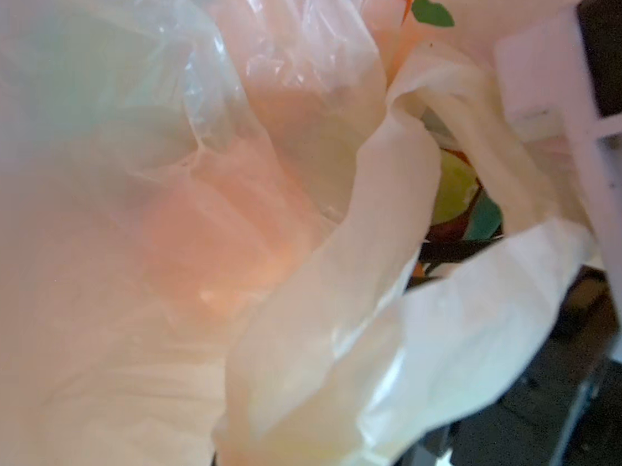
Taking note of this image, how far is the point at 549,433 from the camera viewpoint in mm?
103

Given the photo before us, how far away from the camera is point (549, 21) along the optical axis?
99 mm

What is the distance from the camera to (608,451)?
0.380 ft

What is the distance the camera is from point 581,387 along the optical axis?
0.096 m
